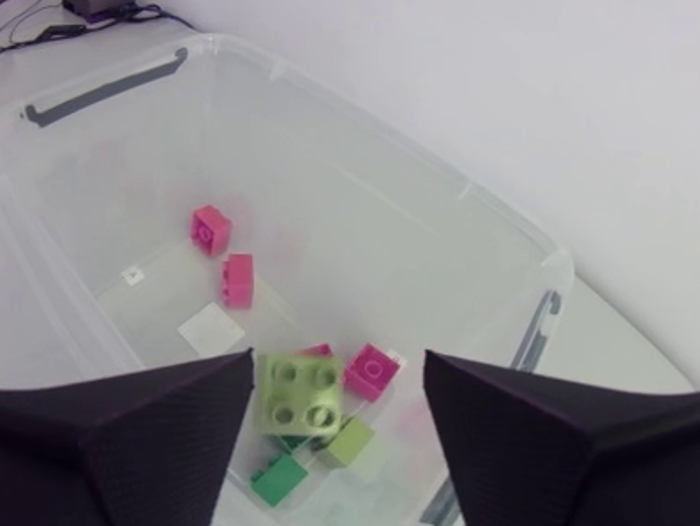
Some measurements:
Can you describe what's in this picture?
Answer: Two dark gripper fingers are over a clear plastic bin holding pink, green and lime toy bricks, with a lime brick between the fingers.
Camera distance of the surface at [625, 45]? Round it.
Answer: 29 centimeters
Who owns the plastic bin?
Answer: Can't tell from the photo
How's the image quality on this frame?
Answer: Soft, slightly blurry and hazy
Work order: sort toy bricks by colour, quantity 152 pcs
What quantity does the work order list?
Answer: 152 pcs
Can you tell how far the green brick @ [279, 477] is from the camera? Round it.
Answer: 21 centimeters
